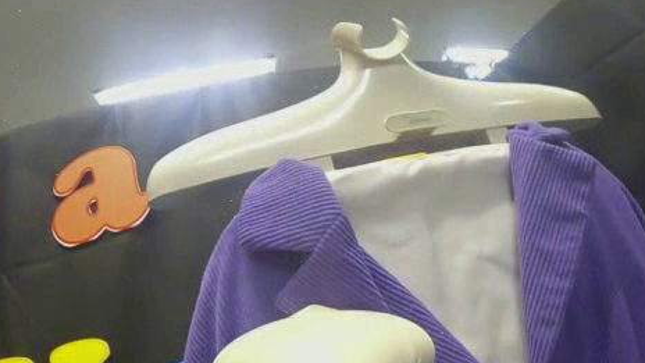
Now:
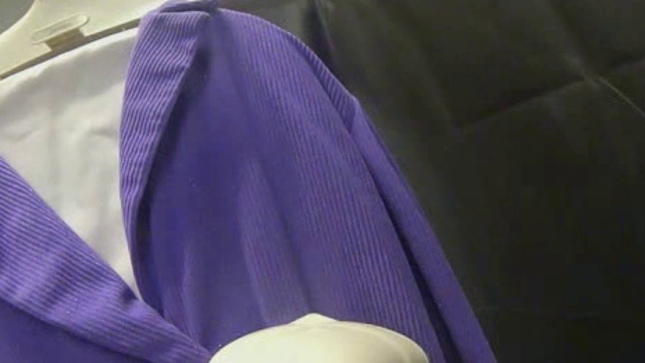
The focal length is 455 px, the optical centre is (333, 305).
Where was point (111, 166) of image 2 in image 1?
[505, 299]
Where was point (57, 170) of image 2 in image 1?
[444, 292]
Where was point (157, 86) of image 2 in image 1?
[562, 229]
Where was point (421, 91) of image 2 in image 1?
hidden
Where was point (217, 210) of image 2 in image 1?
[603, 354]
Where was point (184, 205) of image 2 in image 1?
[581, 348]
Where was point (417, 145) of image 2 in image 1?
hidden
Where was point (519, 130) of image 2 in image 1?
out of view
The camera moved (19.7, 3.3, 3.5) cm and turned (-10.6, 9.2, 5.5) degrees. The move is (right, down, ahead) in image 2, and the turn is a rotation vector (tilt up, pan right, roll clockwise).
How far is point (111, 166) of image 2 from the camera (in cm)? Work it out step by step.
Same point in image 1: (505, 299)
Lens distortion: too large to triangulate
Depth ≈ 24.5 cm
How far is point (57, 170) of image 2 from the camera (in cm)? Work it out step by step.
Same point in image 1: (444, 292)
Lens distortion: too large to triangulate
Depth ≈ 23.9 cm
